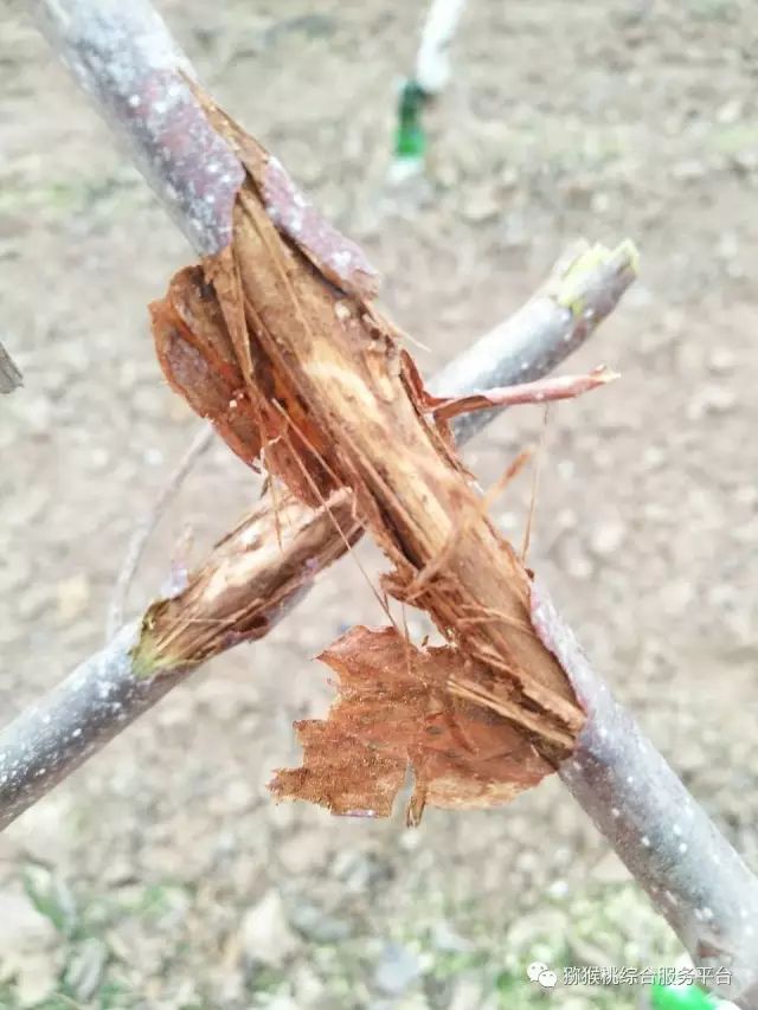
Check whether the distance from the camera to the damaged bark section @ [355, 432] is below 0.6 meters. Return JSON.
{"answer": true}
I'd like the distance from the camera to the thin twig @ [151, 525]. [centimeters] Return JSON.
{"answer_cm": 36.0}
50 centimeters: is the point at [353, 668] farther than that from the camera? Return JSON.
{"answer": false}
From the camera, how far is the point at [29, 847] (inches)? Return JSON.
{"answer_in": 16.1}
